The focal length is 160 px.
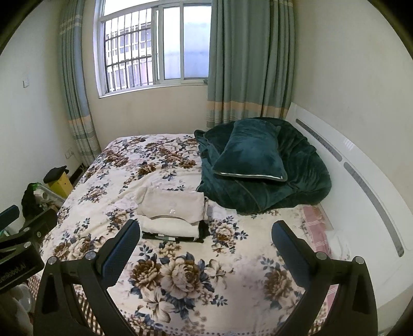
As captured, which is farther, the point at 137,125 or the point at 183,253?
the point at 137,125

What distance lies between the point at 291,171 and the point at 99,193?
4.380ft

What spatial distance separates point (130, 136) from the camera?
1635 millimetres

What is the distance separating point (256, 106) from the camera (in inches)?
57.69

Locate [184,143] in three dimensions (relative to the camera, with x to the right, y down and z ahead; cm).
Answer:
(-19.8, -32.4, 155.2)

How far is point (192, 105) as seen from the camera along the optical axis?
5.189 feet

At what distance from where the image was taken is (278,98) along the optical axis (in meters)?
1.358

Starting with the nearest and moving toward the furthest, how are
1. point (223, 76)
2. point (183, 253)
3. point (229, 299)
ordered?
point (229, 299), point (183, 253), point (223, 76)

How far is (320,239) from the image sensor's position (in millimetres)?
752

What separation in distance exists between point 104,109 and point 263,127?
183.0 centimetres

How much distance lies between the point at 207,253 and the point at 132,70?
210.6 centimetres

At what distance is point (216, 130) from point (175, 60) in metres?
1.001

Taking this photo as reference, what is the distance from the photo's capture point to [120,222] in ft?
2.718

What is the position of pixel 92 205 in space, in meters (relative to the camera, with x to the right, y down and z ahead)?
(-0.779, 0.204, 0.893)

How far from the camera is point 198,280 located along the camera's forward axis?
0.635 m

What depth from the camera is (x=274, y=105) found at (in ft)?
4.692
